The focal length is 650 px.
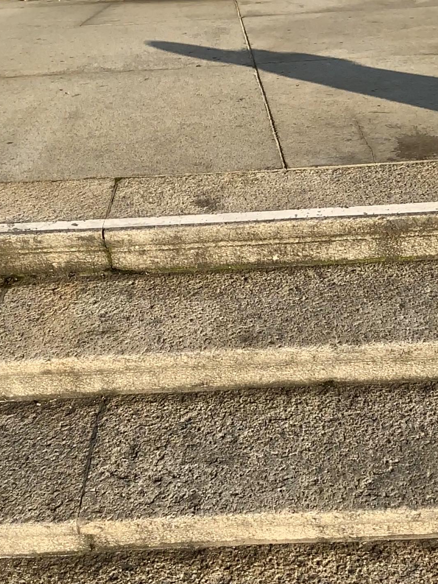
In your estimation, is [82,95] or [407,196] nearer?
[407,196]

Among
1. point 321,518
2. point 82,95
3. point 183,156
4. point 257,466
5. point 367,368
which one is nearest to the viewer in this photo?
point 321,518

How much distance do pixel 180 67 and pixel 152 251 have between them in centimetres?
174

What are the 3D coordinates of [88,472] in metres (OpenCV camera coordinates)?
(-0.25, 0.35, 1.26)

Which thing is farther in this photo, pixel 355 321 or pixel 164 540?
pixel 355 321

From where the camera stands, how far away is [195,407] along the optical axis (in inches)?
55.5

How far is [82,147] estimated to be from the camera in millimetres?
2103

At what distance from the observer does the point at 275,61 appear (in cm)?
306

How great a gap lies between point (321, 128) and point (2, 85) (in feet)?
5.07

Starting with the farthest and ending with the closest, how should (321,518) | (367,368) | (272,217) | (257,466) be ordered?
(272,217) → (367,368) → (257,466) → (321,518)

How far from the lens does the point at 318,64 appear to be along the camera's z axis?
2975 millimetres

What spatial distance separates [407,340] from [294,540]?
1.52 ft

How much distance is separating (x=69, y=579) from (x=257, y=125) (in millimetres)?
1543

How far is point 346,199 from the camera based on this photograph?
1.64 metres

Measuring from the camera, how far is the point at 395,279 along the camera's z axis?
1567 millimetres

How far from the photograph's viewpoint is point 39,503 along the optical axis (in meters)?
1.20

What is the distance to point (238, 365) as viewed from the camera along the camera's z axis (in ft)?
4.56

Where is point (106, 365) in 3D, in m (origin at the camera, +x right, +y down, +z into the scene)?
(-0.24, 0.16, 1.39)

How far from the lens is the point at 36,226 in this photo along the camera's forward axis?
1549 millimetres

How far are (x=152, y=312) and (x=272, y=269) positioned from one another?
0.33 meters

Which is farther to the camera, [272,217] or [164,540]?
[272,217]

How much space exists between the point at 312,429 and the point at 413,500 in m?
0.25

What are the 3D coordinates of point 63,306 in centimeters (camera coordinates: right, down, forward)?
(-37, 3, 153)
